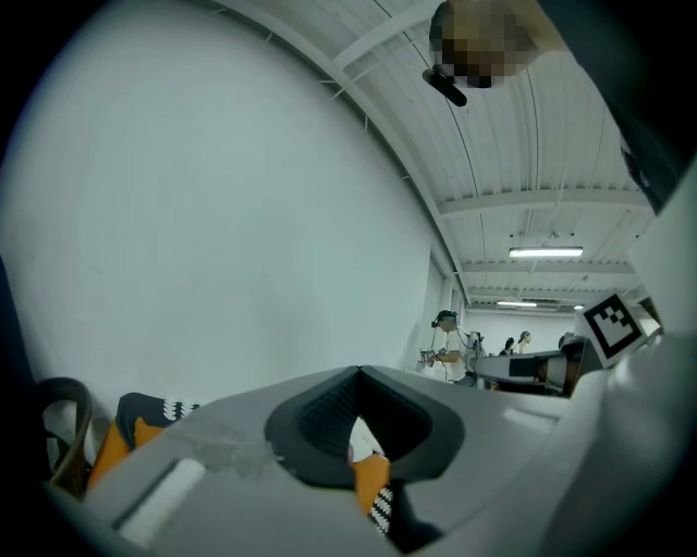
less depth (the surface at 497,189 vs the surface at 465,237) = The surface at 497,189
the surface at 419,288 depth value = 1.79 meters
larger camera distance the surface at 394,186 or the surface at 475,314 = The surface at 475,314
